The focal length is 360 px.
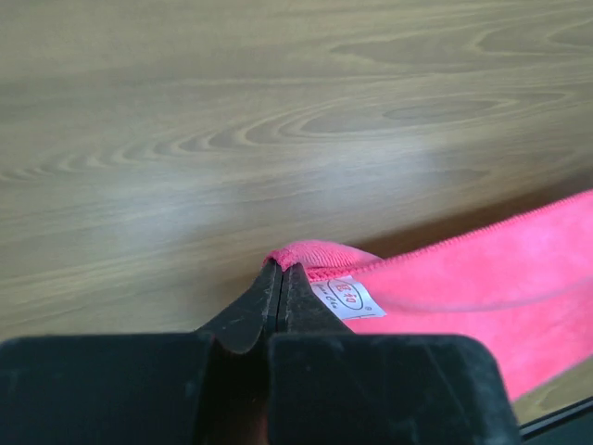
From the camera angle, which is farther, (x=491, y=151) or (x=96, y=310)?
(x=491, y=151)

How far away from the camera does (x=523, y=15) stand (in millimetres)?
438

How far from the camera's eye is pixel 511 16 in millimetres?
433

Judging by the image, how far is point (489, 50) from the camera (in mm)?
424

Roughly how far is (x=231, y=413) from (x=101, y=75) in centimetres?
34.7

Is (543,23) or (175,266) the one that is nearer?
(175,266)

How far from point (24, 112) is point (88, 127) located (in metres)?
0.049

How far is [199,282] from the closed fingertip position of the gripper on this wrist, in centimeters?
21.0

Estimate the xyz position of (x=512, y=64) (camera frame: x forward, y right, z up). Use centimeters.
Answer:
(43.3, 25.8, 19.7)

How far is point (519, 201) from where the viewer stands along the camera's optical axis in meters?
0.436

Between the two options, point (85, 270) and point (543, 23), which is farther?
point (543, 23)

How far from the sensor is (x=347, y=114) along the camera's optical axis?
0.377m

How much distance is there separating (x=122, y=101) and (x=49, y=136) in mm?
67

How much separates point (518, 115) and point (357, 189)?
234 mm

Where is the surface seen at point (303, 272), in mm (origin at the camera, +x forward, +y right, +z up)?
(130, 2, -16)

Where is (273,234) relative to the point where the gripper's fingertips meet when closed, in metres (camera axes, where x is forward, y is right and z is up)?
(0.207, -0.019, 0.010)

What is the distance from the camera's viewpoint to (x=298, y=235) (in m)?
0.363

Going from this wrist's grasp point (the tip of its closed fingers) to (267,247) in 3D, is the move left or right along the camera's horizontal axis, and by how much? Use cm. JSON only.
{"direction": "left", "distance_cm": 2.5}

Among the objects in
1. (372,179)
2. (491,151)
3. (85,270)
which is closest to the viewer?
(85,270)

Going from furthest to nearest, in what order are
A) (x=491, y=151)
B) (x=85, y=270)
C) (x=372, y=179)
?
(x=491, y=151) → (x=372, y=179) → (x=85, y=270)

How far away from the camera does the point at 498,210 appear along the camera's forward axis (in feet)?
1.404

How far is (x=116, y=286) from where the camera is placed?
0.319 metres

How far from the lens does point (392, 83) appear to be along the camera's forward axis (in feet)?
1.281

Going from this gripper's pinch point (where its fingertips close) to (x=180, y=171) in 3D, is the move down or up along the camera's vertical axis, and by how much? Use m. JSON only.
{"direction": "up", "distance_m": 0.068}

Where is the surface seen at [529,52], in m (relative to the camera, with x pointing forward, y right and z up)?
(0.440, 0.283, 0.215)

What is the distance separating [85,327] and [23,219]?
0.344 feet
